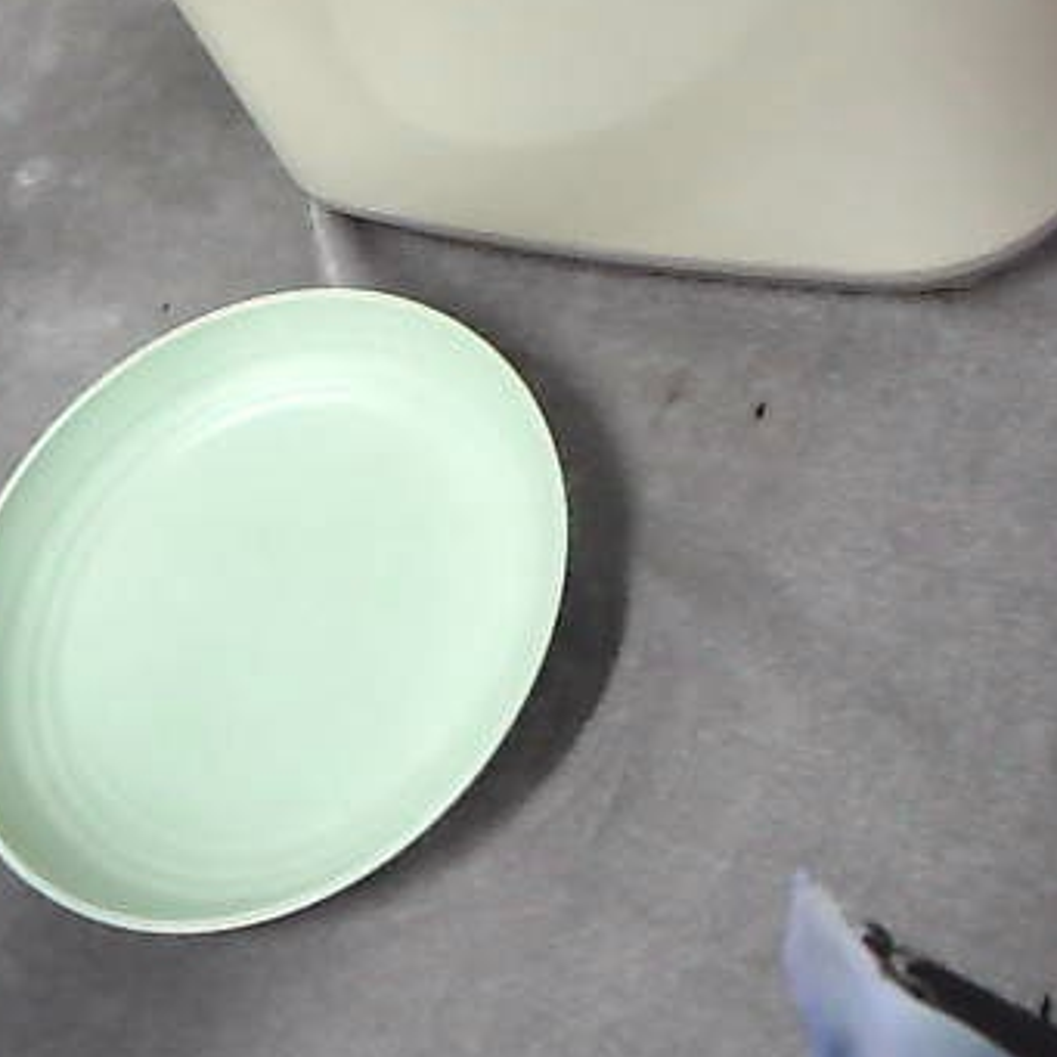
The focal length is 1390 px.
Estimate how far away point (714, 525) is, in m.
0.366
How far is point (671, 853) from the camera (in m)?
0.338
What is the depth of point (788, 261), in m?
0.372
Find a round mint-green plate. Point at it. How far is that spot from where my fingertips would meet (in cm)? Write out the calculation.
Where the fingertips would meet: at (324, 940), depth ~ 13.4 cm
Round mint-green plate: at (261, 596), depth ~ 41.2 cm
Ahead = object depth - fingertip depth = 41.2 - 13.4 = 27.8 cm
Right of the fingertips ~ -1.9 cm
Down from the fingertips ~ -4.8 cm
Straight-line distance = sqrt(ahead**2 + right**2 + down**2) = sqrt(27.8**2 + (-1.9)**2 + (-4.8)**2) = 28.3 cm
